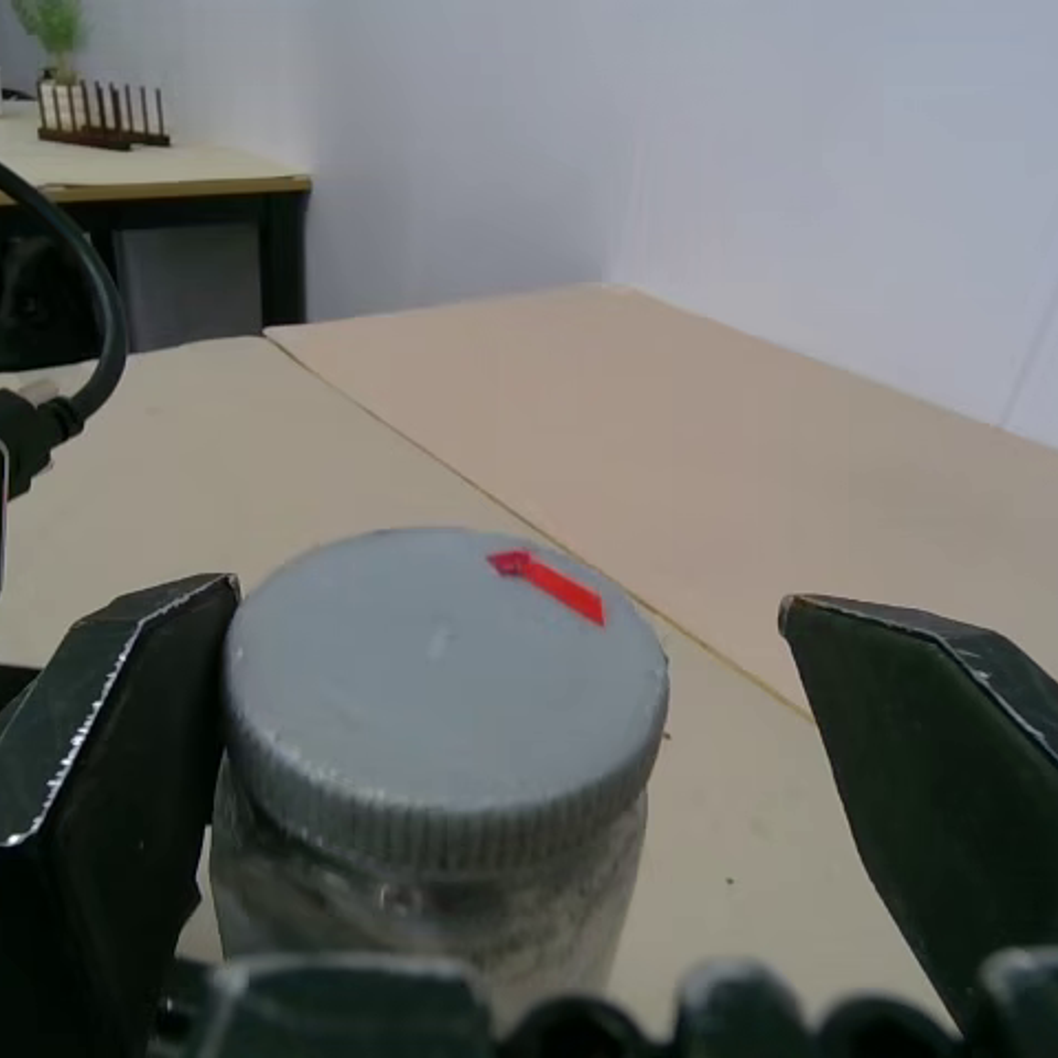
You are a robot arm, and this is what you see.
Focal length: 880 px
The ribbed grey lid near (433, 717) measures 4 centimeters across.
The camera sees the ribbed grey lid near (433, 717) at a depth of 8 centimeters.
